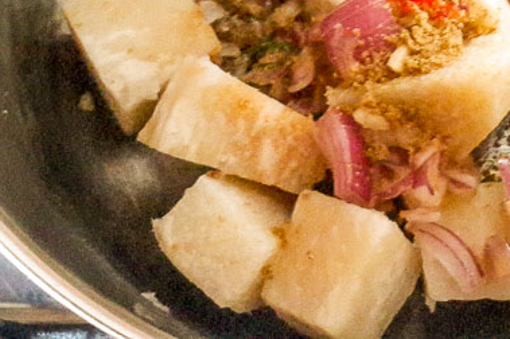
Along the camera's viewing axis, the diced yam piece located at <462, 78> is 25cm out.
The vector from the chopped red onion located at <345, 156> to the diced yam piece located at <462, 78> has a length of 3cm.
distance from the point at <456, 223> to the point at <250, 209> is roughly 5cm
From where the picture was taken, the chopped red onion located at <345, 156> is about 25cm away.
From the lens, the point at <458, 53> is about 25cm away.
The point at <250, 209> sits 25cm from the camera.
The range from the camera to the point at <456, 223> is 26cm.
